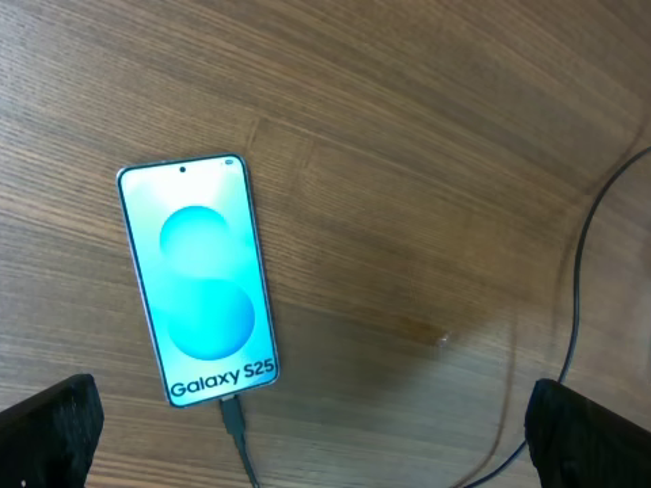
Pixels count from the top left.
Q1. Would the spot at column 361, row 61 be more than 700 mm from the camera in this shot? (yes/no)
A1. No

Q2. Would the spot at column 255, row 102 be more than 100 mm from the camera in this shot? (yes/no)
A2. Yes

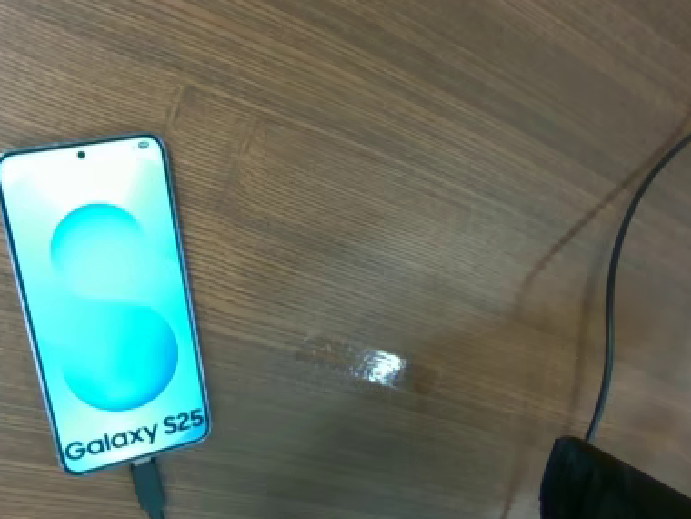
Q3. Would the spot at column 504, row 221 be more than 200 mm from the camera in this shot? (yes/no)
A3. Yes

Q4. Would the spot at column 664, row 294 be more than 200 mm from the camera in this shot? (yes/no)
A4. Yes

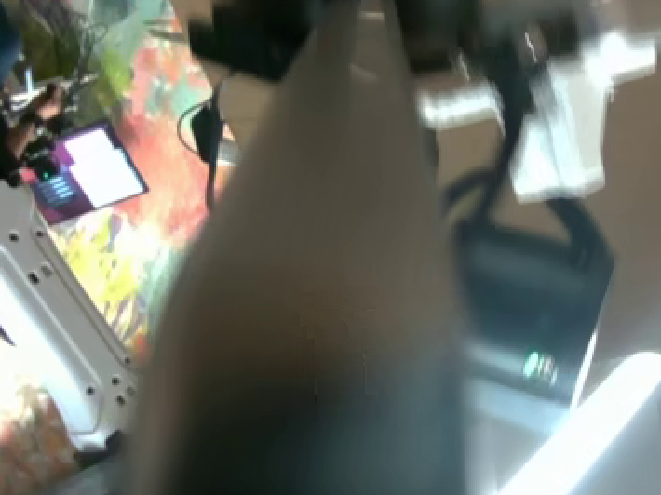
Q5. Would the spot at column 611, row 222 be more than 600 mm from the camera in this shot? (yes/no)
A5. Yes

Q6. Would the spot at column 53, row 427 be more than 2000 mm from the camera in this shot? (yes/no)
A6. Yes

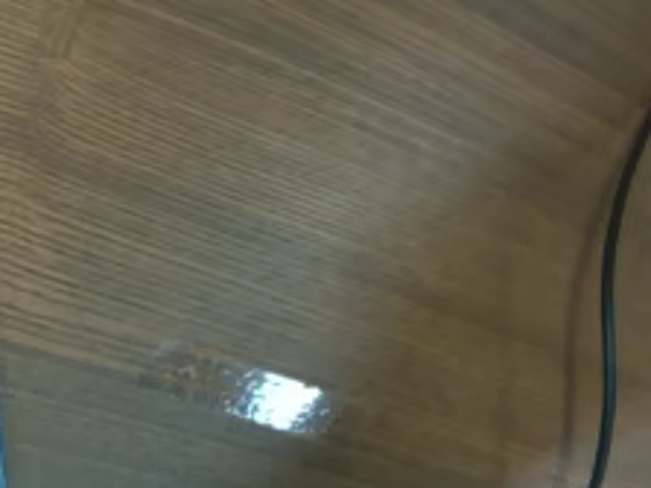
Q7. Would the spot at column 153, row 203 be more than 100 mm from the camera in this shot? (yes/no)
A7. Yes

Q8. Would the spot at column 611, row 469 be more than 560 mm from the camera in this shot? (yes/no)
A8. No

